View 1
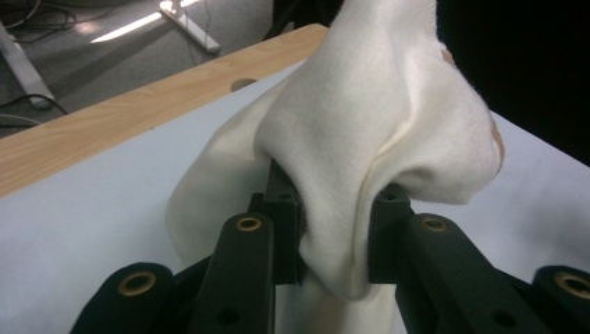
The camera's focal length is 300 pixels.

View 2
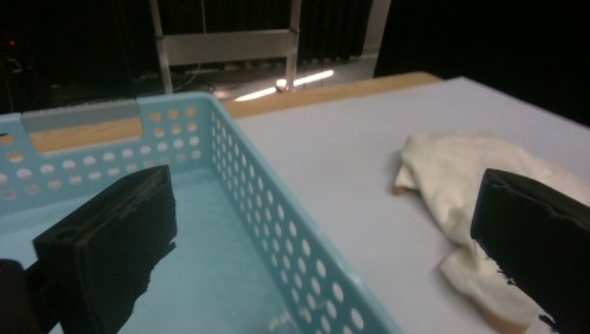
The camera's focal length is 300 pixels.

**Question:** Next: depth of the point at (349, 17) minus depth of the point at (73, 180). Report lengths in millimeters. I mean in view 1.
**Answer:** -196

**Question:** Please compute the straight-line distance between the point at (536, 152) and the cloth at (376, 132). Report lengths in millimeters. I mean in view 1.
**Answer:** 452

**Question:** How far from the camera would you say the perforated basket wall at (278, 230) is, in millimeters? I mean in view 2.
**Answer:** 198

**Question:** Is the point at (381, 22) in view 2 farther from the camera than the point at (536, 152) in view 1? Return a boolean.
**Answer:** true

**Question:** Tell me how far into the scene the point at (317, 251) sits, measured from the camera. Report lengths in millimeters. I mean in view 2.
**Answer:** 159

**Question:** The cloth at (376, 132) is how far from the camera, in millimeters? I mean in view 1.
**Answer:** 86

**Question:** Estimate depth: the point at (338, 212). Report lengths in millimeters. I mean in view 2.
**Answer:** 291

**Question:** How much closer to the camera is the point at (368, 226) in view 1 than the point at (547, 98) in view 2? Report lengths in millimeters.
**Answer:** 798

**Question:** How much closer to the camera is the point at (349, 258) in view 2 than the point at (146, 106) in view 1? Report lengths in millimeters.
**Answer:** 135

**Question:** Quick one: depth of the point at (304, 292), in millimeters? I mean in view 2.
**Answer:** 183

